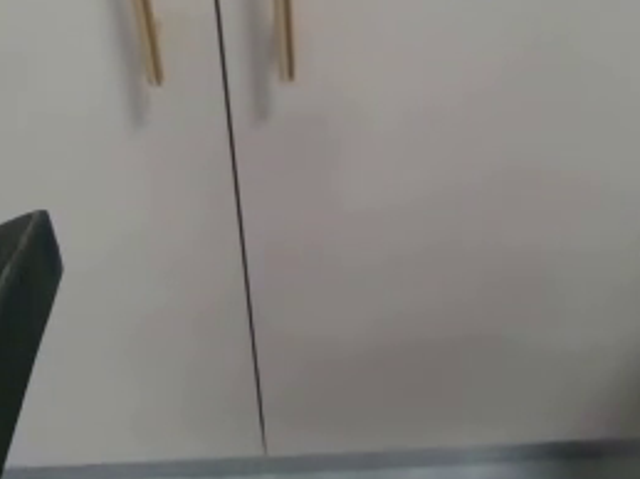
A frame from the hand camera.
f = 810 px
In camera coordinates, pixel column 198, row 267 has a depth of 62.6 centimeters.
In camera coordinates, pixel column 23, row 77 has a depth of 51.0 centimeters.
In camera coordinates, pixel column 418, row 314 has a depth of 67.9 centimeters.
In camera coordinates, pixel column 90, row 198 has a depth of 57.6 centimeters.
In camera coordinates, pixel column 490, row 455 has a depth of 90.0 centimeters.
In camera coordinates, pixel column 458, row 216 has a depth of 60.8 centimeters.
